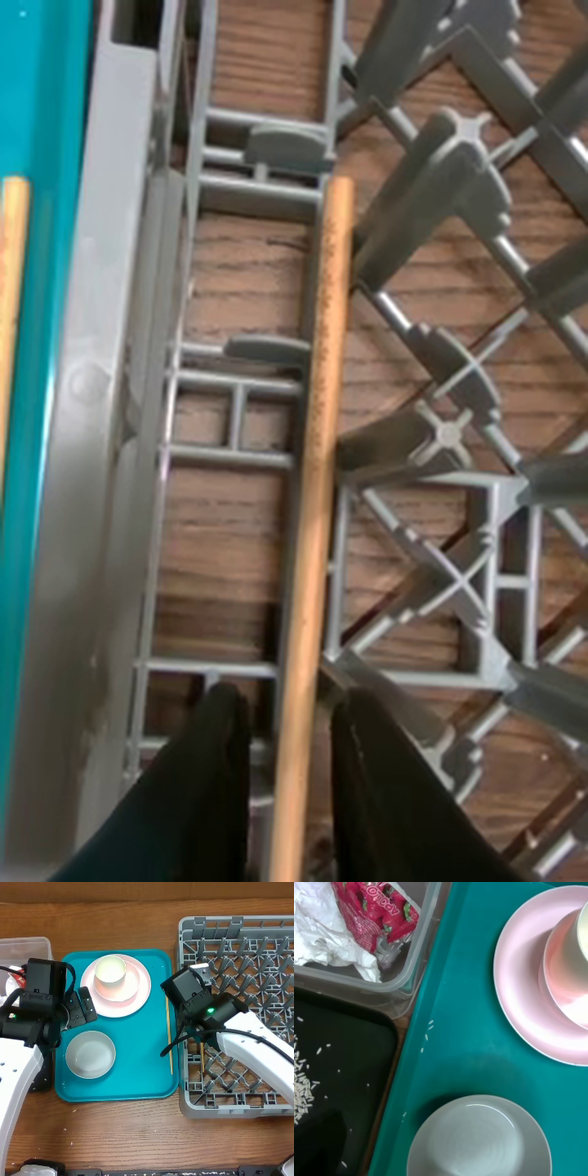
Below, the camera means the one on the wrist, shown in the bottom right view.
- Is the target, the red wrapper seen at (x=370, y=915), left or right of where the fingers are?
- left
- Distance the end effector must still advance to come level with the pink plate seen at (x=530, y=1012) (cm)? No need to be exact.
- 18 centimeters
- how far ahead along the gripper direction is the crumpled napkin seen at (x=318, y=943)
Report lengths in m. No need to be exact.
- 0.15 meters
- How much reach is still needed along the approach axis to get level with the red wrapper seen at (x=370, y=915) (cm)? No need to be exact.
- 16 centimeters
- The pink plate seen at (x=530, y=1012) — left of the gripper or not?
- no
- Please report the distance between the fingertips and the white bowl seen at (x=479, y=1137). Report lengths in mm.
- 181 millimeters
